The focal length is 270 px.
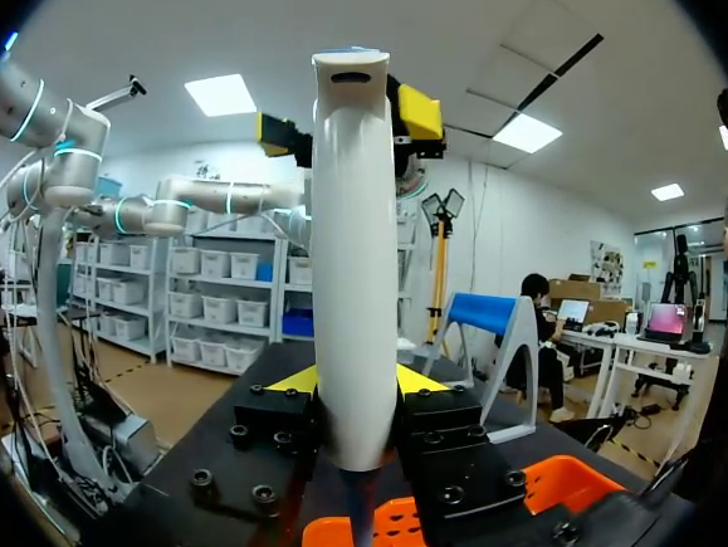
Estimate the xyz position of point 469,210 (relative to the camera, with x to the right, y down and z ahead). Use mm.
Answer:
(1258, -745, 2927)

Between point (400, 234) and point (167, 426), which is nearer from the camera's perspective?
point (167, 426)

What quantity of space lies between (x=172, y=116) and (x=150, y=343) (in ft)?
8.104

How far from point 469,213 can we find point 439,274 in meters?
1.162

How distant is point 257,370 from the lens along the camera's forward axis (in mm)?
694

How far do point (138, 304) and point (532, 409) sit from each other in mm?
3468

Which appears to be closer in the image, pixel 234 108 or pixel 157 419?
pixel 157 419

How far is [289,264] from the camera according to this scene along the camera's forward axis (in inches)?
88.13

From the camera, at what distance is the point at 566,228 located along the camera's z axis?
3.090m

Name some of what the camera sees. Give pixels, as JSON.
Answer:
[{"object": "pipette", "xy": [352, 265]}]

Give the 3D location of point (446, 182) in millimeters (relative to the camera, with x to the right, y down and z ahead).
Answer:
(983, -1067, 2908)

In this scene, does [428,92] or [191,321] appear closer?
[428,92]

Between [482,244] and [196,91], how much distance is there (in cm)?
346.6

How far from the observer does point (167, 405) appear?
138.6 centimetres

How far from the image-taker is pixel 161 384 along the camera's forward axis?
166.2cm

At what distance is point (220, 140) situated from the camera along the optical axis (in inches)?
105.05

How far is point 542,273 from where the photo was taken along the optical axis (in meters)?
3.023

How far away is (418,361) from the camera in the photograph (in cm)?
91.6
